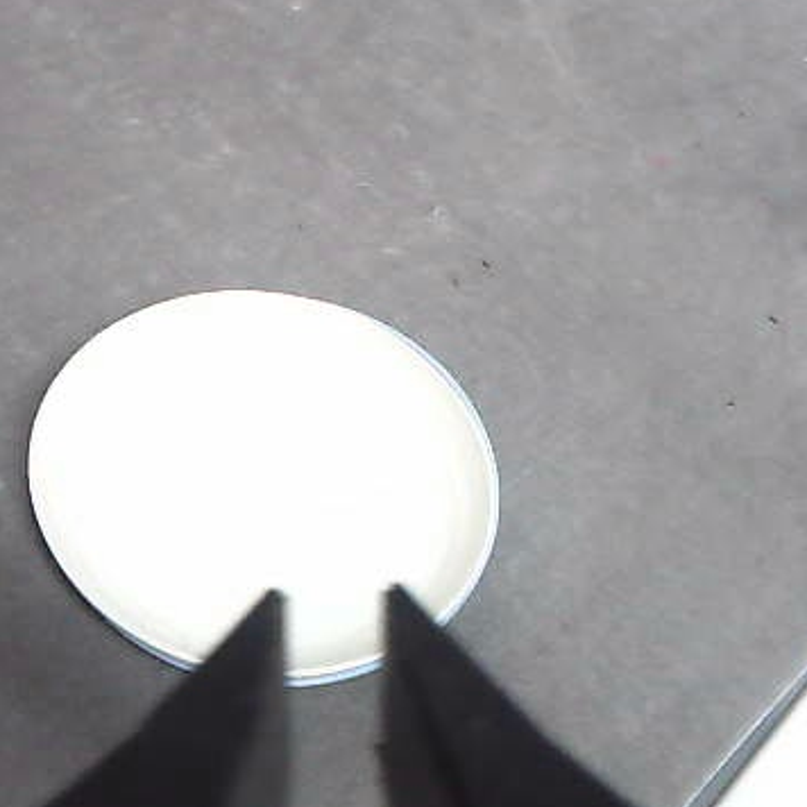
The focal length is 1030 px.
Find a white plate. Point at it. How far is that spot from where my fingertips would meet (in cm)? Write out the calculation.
Where the fingertips would meet: at (345, 617), depth ≈ 12.3 cm
White plate: at (241, 443), depth ≈ 48.7 cm
Forward = object depth - fingertip depth = 48.7 - 12.3 = 36.4 cm
Right of the fingertips ≈ -4.6 cm
Down from the fingertips ≈ 0.5 cm
Straight-line distance = sqrt(forward^2 + right^2 + down^2) = sqrt(36.4^2 + (-4.6)^2 + 0.5^2) = 36.7 cm
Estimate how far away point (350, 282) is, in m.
0.562
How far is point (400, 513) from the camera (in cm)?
47.1
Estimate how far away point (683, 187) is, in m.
0.647
